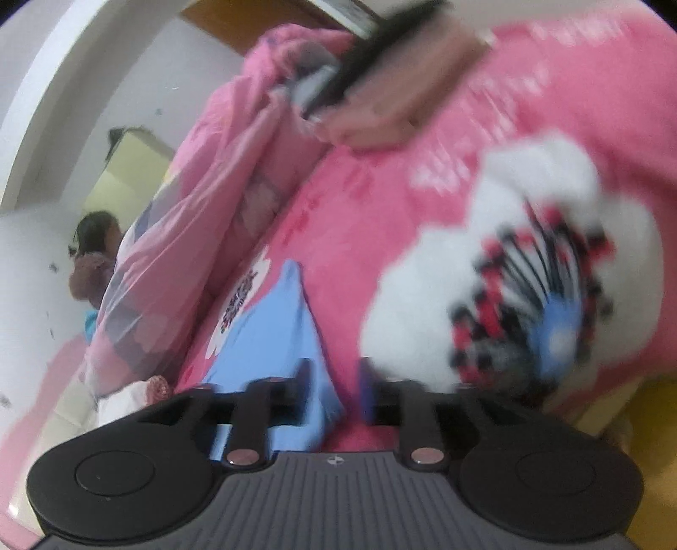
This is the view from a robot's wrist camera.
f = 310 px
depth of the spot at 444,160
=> About 23.2 cm.
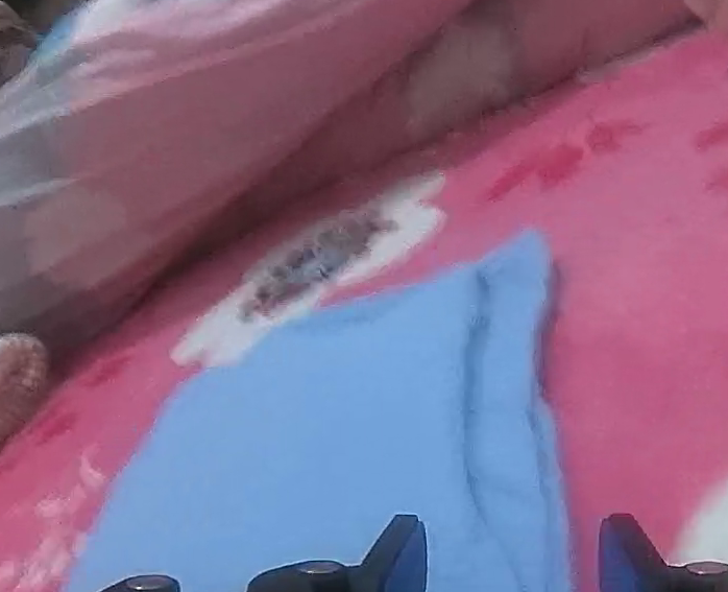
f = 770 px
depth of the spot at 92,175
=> About 66.9 cm.
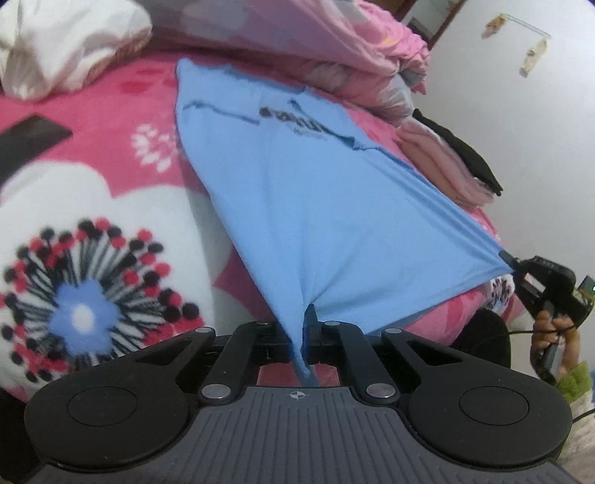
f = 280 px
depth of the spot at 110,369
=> About 6.3 cm.
